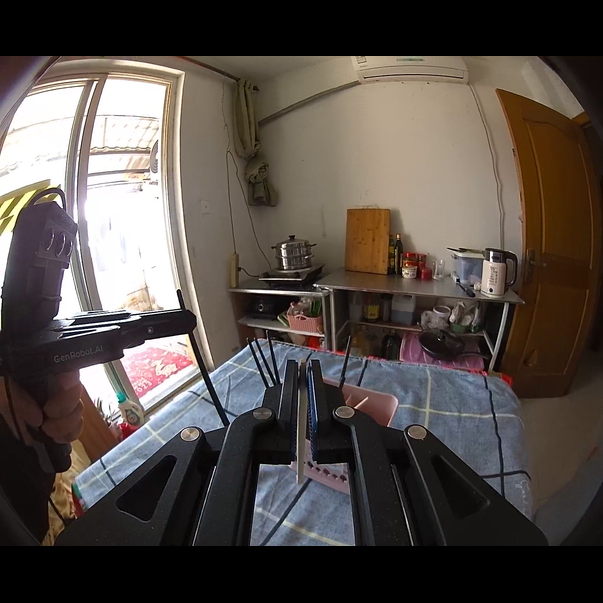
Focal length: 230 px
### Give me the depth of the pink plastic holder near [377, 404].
291 mm

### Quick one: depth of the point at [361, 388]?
305 mm

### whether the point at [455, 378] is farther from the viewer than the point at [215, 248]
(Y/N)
N

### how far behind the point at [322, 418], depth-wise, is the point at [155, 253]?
2658 mm

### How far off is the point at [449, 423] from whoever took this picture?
342 mm

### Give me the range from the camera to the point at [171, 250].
1261 mm

